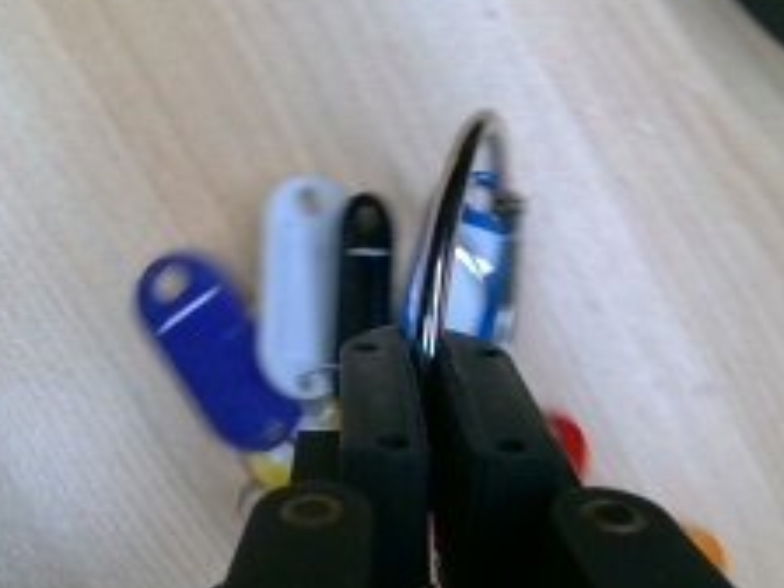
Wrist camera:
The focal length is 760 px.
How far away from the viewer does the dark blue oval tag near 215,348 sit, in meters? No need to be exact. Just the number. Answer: 0.16
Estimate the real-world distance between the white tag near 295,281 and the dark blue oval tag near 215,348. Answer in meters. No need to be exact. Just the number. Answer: 0.02
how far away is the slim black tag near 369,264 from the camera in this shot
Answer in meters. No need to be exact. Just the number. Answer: 0.16
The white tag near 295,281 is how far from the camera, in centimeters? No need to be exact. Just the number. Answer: 16
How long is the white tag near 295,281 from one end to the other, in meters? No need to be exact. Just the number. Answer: 0.05
